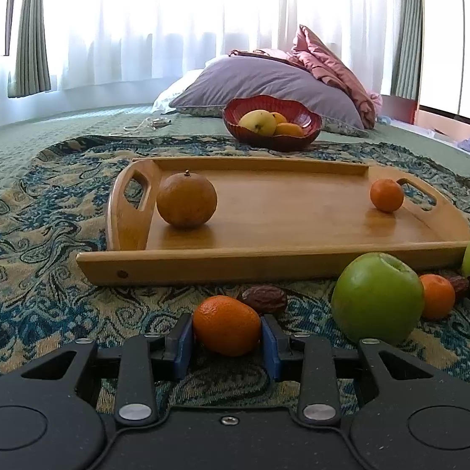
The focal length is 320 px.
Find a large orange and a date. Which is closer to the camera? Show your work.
Large orange: at (187, 199), depth ≈ 24.9 cm
Date: at (265, 300), depth ≈ 17.8 cm
Depths: 17.8 < 24.9
Closer: date
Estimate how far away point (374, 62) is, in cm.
151.7
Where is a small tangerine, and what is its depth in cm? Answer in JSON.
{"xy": [387, 195], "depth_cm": 31.5}
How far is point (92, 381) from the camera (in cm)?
8.1
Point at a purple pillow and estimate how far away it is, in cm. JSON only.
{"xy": [265, 83], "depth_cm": 96.8}
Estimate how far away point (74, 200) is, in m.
0.336
